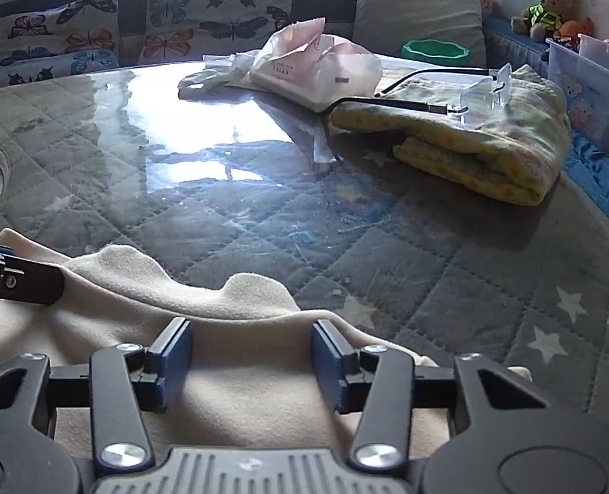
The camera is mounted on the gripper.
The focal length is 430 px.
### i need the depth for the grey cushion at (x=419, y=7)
about 160.0 cm

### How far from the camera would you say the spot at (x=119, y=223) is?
about 25.1 cm

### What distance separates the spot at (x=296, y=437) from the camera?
about 12.7 cm

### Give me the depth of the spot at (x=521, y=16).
about 154.2 cm

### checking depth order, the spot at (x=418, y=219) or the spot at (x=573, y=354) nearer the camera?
the spot at (x=573, y=354)

